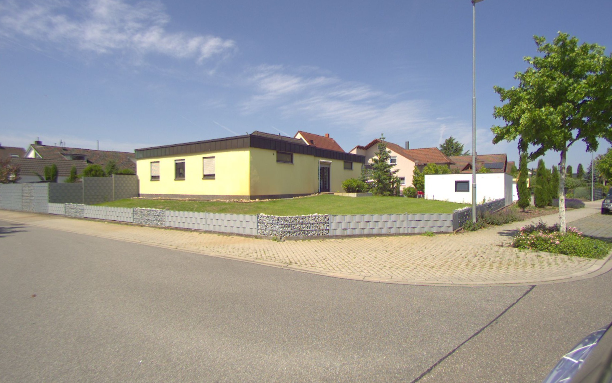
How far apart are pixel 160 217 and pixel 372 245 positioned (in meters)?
9.08

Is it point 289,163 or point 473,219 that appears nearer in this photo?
point 473,219

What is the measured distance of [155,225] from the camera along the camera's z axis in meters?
13.8

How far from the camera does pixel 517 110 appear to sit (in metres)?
9.02

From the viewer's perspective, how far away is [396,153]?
177 feet

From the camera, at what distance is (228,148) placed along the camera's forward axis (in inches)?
769

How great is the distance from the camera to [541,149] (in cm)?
954

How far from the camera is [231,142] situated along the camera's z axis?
19.3 meters

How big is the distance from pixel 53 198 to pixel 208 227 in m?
15.1

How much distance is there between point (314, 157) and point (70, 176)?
22381mm

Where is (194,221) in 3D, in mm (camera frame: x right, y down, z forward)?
(-4131, 1050, 12450)

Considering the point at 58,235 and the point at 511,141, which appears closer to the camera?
the point at 511,141

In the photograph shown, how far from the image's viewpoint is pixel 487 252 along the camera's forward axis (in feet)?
26.7

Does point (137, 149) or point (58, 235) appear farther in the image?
point (137, 149)

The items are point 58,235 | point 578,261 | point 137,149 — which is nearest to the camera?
point 578,261

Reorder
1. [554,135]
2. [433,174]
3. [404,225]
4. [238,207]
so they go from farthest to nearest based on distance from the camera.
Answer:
[433,174] → [238,207] → [404,225] → [554,135]

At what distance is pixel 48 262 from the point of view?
7508mm

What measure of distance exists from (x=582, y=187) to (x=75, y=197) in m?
52.2

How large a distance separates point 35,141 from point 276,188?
46137 millimetres

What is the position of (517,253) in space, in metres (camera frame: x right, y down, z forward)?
(4.94, 1.39, 7.99)

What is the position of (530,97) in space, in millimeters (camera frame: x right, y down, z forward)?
(5921, -2396, 8985)

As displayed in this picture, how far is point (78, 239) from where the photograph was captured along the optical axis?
11087 millimetres

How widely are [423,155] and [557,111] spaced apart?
157ft
